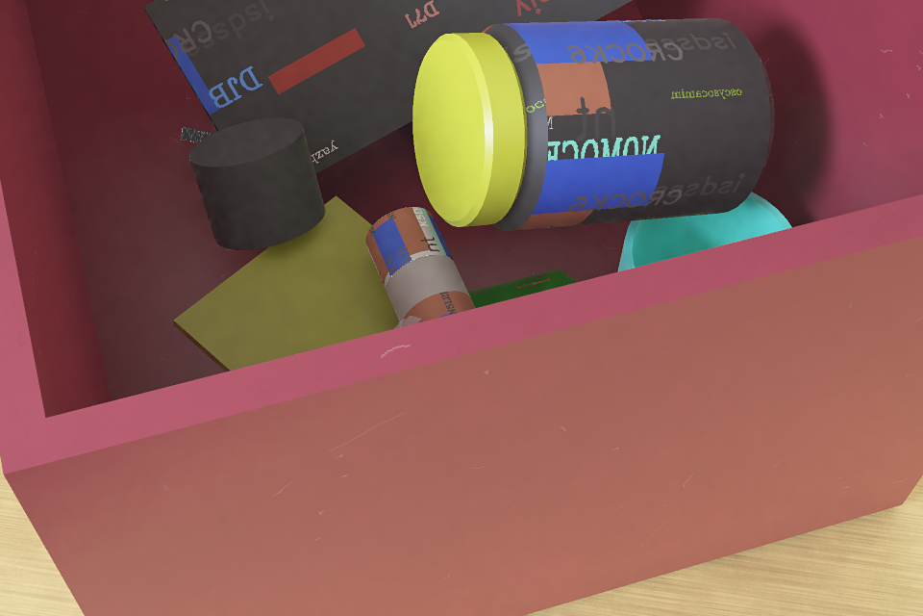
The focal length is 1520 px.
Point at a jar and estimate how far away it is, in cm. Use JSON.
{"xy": [590, 122], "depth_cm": 49.1}
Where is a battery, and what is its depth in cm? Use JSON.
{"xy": [416, 266], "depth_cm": 52.3}
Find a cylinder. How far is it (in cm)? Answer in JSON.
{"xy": [258, 183], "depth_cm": 53.3}
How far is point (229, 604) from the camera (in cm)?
47.2
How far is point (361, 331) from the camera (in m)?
0.536
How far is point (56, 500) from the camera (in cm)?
37.7
